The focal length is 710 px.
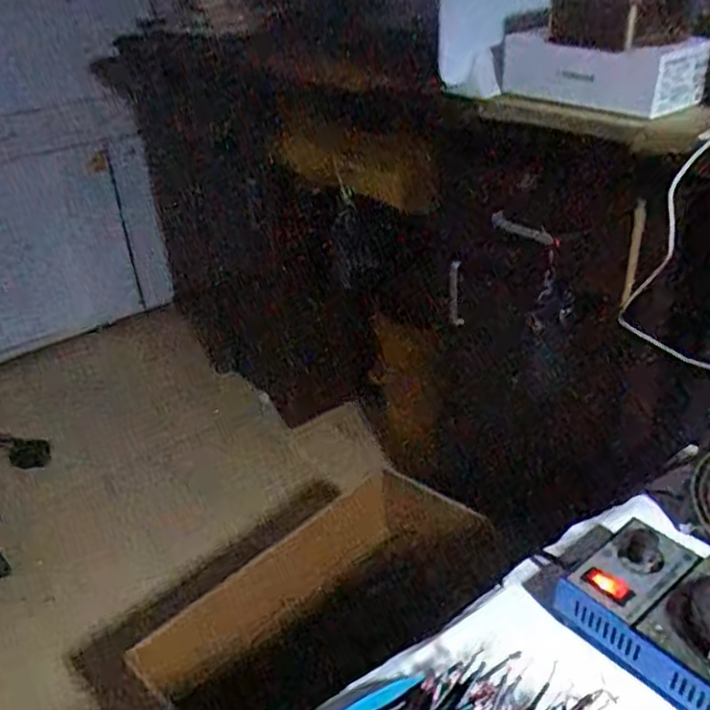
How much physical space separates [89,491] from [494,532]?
0.69 meters

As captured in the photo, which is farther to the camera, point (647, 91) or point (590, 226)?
point (590, 226)

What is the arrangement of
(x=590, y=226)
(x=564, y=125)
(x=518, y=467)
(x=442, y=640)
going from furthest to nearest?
(x=518, y=467)
(x=590, y=226)
(x=564, y=125)
(x=442, y=640)

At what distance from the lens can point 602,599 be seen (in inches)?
18.26

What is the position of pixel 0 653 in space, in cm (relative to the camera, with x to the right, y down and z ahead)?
(-61.6, 52.0, 121.7)

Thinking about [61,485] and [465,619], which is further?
[61,485]

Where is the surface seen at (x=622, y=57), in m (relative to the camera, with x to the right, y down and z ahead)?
(0.243, -0.271, 0.647)

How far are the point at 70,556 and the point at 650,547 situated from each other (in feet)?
3.48

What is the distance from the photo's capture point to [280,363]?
1.15 metres

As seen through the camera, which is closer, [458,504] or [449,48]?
[449,48]

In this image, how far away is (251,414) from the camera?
3.993 feet

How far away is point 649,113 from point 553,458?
44.5 centimetres

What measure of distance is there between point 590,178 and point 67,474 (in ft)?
3.01

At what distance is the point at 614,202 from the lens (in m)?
0.72

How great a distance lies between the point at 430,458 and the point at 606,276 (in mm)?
337

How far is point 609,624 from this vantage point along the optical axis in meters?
0.45

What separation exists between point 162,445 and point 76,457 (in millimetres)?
137

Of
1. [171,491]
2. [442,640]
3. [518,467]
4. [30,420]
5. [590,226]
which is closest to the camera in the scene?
[442,640]

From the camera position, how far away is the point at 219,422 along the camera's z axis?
1197 millimetres

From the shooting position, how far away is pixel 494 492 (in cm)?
93.3

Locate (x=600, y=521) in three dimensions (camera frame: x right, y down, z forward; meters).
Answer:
(0.199, 0.135, 0.570)

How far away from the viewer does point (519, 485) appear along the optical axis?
0.93 metres

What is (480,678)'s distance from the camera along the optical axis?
0.41m
